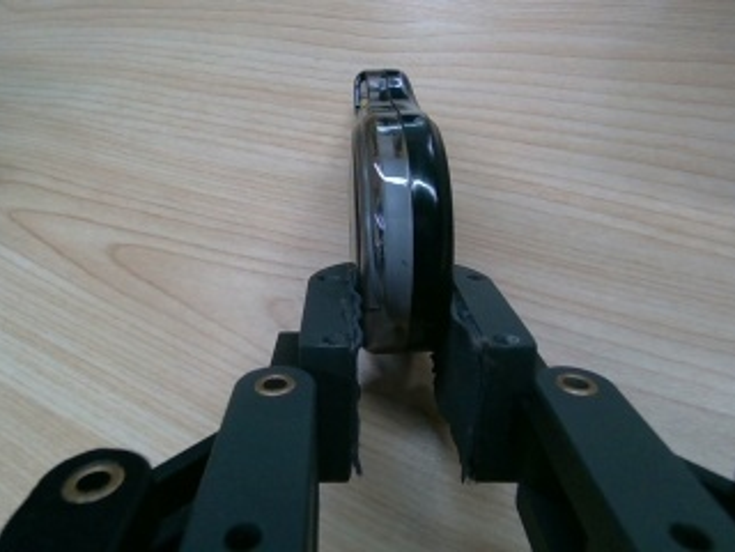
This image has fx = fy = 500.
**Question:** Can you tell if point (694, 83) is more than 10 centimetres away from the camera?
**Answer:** yep

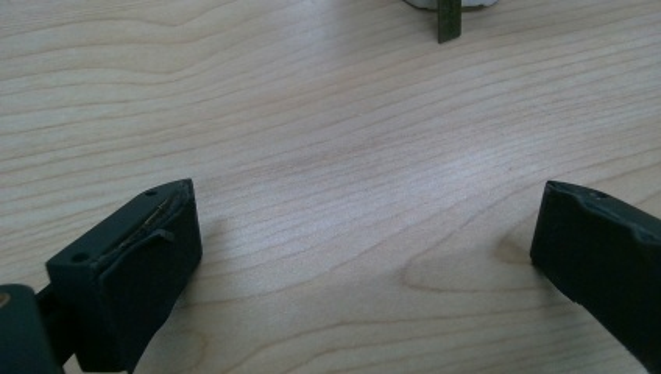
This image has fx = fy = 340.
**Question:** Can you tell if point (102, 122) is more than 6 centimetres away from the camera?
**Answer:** yep

